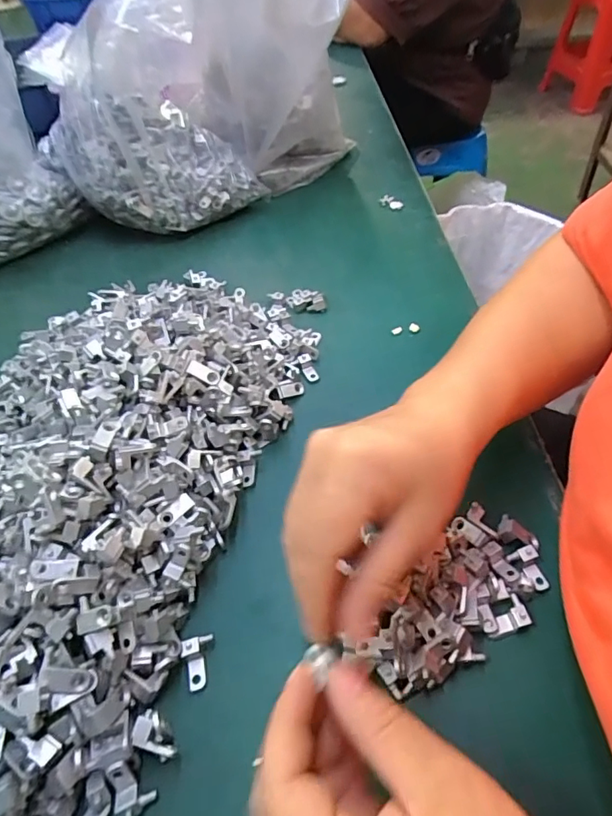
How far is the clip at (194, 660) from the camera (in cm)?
26.9
